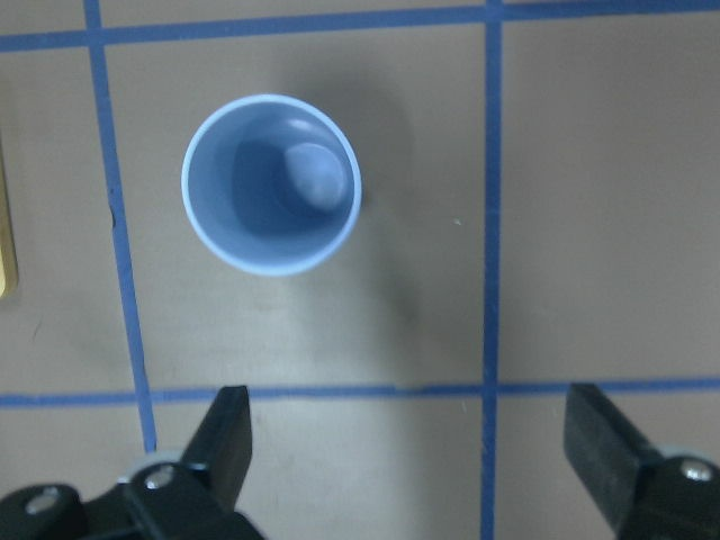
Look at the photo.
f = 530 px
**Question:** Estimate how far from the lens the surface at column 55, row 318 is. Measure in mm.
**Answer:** About 359 mm.

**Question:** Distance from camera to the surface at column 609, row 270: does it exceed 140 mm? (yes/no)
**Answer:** Yes.

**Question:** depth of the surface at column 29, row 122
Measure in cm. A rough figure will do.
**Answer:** About 33 cm.

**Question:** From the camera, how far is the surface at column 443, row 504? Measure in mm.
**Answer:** About 375 mm.

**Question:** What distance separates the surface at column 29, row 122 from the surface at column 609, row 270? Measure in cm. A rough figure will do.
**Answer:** About 38 cm.

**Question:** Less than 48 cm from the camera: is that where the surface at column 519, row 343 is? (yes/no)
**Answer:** Yes.

